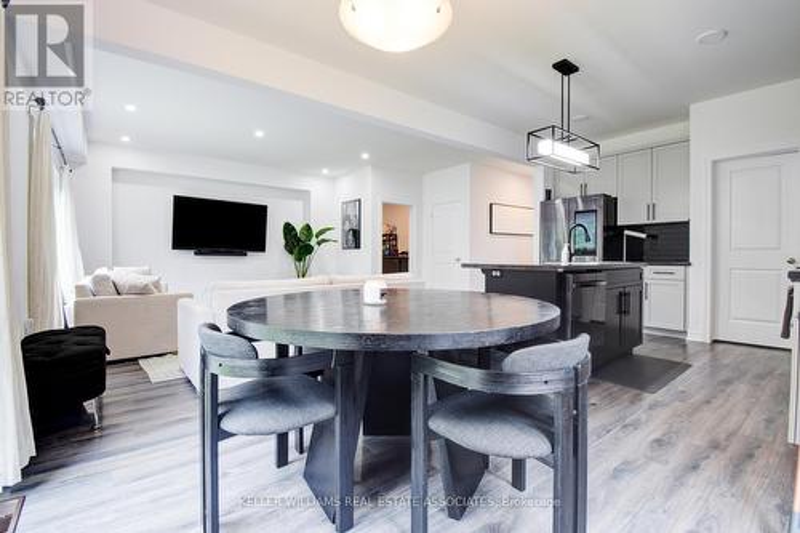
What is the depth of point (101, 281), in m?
3.555
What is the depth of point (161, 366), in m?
3.305
